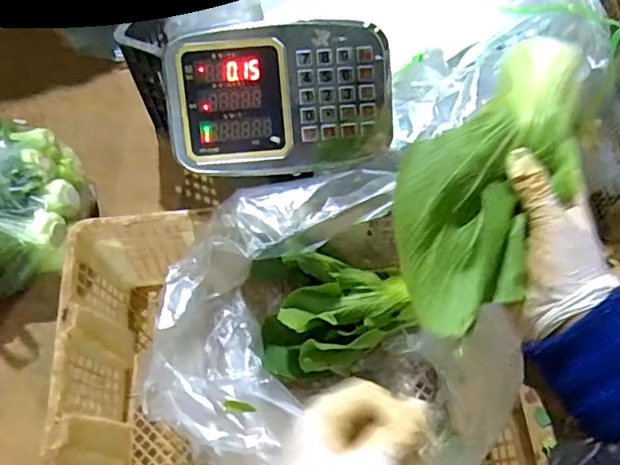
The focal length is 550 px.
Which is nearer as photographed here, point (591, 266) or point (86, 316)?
point (591, 266)

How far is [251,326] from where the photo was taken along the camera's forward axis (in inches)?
24.97

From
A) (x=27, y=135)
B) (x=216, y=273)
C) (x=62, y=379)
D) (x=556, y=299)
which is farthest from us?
(x=27, y=135)

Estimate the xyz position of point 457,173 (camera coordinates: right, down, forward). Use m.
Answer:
(0.090, -0.036, 0.338)

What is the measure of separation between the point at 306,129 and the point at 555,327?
35.0cm

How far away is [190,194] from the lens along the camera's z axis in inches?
37.11

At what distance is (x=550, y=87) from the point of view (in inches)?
14.52

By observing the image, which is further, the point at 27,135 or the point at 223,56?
the point at 27,135

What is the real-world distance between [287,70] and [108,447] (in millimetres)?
470

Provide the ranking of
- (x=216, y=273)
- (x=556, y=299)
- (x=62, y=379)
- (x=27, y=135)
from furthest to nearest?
1. (x=27, y=135)
2. (x=216, y=273)
3. (x=62, y=379)
4. (x=556, y=299)

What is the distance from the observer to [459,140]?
341mm

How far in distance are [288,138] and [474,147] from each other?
0.291m

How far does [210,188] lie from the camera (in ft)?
3.089

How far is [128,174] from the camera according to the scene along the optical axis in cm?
94.7

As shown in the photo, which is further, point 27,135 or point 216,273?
point 27,135

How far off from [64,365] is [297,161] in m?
0.324

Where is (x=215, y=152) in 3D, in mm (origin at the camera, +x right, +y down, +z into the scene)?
(-102, -88, 600)

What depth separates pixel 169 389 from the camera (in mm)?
561

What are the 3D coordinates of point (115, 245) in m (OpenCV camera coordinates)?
(-0.236, 0.015, 0.670)

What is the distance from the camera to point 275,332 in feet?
2.298

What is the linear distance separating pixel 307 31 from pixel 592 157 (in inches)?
17.28

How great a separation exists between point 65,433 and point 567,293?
47.1cm

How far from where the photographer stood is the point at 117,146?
968 mm
